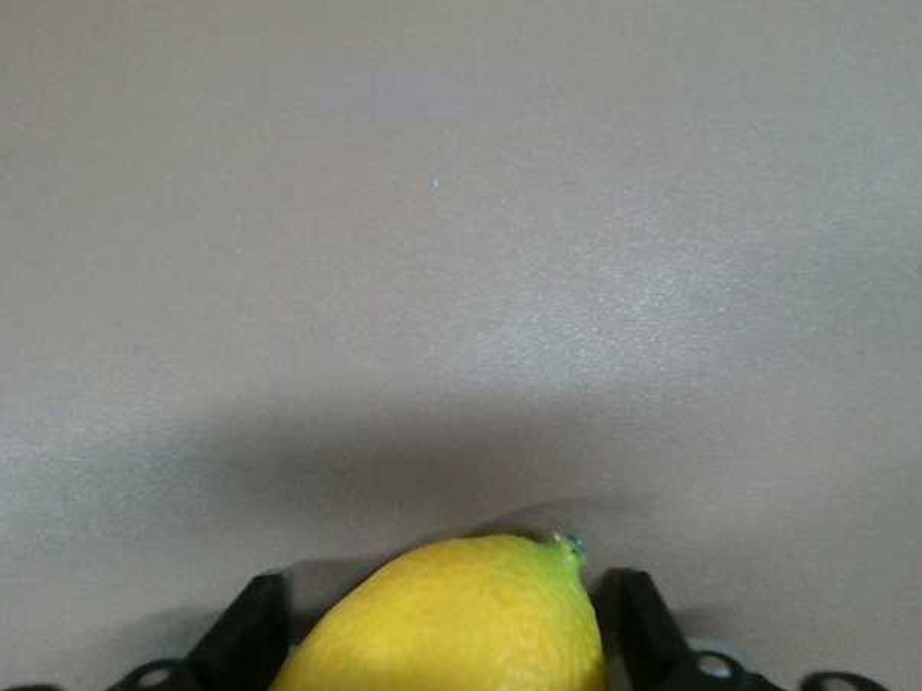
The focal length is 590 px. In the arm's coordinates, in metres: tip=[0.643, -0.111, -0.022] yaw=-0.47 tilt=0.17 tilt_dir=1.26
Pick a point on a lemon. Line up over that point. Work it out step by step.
Lemon: pixel (459, 642)
Where the gripper would land: (454, 584)
Offset right in the picture ≈ 0.006 m
Offset up in the picture ≈ 0.006 m (as if seen from straight overhead; perspective puts the point's pixel below the landing spot)
Picture right, in the arm's axes = (cos(yaw), sin(yaw)) = (cos(-0.47), sin(-0.47)) = (0.892, -0.453)
Picture up, in the arm's axes = (-sin(yaw), cos(yaw)) = (0.453, 0.892)
Move = offset right * picture right + offset up * picture up = 0.006 * (0.892, -0.453) + 0.006 * (0.453, 0.892) = (0.008, 0.003) m
New position = tip + move = (0.643, -0.111) + (0.008, 0.003) = (0.651, -0.108) m
Length of the move = sqrt(0.008^2 + 0.003^2) = 0.009 m
Lined up before moving (within 0.02 m)? 0.009 < 0.02, so yes
